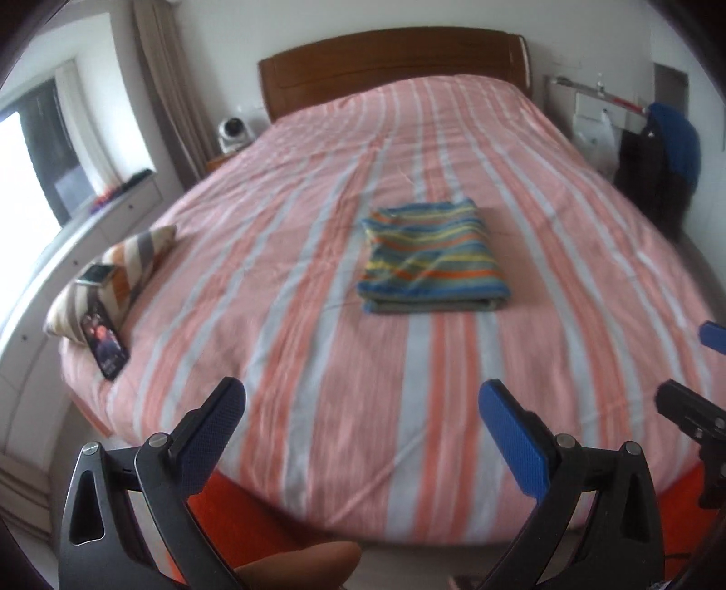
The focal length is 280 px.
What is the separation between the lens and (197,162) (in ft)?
5.885

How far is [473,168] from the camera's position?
578 millimetres

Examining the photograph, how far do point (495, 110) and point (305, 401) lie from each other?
1501mm

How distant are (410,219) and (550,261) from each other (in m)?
0.235

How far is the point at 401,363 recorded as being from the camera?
266 mm

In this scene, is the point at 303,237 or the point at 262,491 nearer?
the point at 262,491

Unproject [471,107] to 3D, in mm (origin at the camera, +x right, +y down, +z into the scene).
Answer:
(559, -960, 1069)

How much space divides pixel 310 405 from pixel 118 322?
1.458ft

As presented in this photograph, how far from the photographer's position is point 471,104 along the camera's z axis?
107.0 cm

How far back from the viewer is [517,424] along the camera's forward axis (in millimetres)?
74

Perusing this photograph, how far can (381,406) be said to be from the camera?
24.0 cm

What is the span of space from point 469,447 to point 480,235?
30.0 centimetres

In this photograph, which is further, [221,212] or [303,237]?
[221,212]

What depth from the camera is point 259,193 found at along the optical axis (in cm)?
65.5

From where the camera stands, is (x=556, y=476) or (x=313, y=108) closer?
(x=556, y=476)

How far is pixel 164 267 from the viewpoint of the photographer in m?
0.497

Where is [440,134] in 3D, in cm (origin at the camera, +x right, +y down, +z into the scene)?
(28.6, -58.6, 83.0)

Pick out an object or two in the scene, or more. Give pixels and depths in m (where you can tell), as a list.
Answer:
- phone (104,340)
- striped pillow (113,272)
- small striped garment (431,258): 0.358 m
- pink striped bed (317,340): 0.306 m
- wooden headboard (390,63): 1.236 m
